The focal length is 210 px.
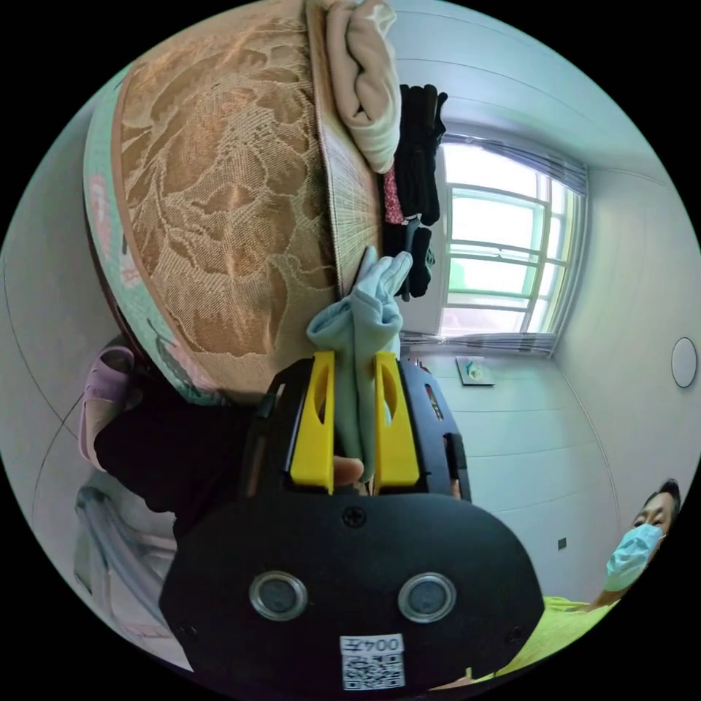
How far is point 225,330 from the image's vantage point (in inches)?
6.51

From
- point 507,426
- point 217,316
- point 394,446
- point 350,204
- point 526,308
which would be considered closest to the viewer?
point 394,446

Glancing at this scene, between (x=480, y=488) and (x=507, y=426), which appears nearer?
(x=480, y=488)

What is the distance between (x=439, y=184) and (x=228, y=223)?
8.975 ft

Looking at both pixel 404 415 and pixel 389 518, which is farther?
pixel 404 415

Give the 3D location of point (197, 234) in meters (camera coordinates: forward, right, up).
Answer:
(0.111, -0.115, 0.092)

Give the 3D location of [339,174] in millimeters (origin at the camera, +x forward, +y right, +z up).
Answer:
(163, -13, 188)

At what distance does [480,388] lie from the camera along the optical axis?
2.496 metres

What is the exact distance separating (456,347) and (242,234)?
334.1cm

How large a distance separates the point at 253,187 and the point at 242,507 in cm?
18.1

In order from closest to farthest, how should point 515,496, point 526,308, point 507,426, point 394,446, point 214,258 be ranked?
point 394,446
point 214,258
point 515,496
point 507,426
point 526,308

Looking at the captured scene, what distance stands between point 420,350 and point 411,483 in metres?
3.285

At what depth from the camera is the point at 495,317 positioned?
275.6 centimetres

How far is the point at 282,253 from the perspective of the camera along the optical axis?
0.482ft

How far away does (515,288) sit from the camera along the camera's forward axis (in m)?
2.402

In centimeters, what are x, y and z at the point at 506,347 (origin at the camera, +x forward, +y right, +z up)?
(278.8, 247.9, 15.8)

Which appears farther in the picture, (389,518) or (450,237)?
(450,237)

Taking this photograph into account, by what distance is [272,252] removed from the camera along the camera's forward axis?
0.466 ft

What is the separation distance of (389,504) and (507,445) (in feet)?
8.710

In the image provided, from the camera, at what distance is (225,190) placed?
100 millimetres

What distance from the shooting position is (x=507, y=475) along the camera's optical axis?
5.159ft

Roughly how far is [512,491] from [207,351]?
2534mm

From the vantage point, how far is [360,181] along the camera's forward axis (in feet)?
0.933
